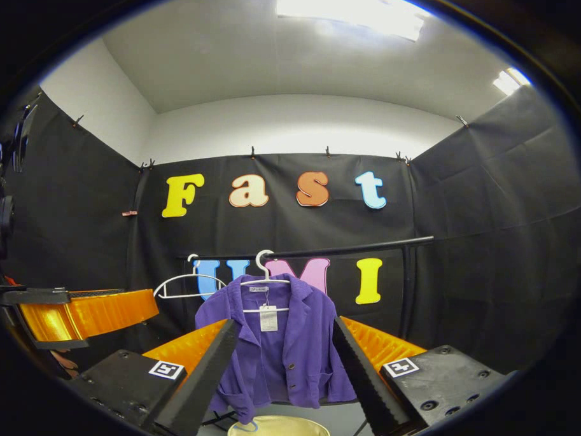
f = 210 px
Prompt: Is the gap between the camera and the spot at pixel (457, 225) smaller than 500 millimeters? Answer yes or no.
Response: No

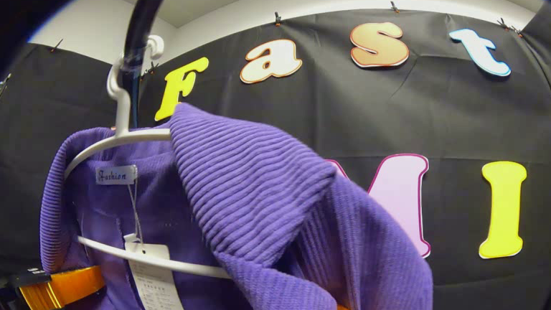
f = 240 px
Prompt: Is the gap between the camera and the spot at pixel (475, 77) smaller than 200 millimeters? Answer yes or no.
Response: No

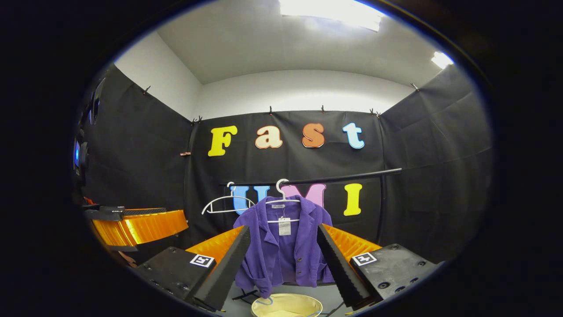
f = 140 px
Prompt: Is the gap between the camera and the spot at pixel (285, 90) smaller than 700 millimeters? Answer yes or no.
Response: No

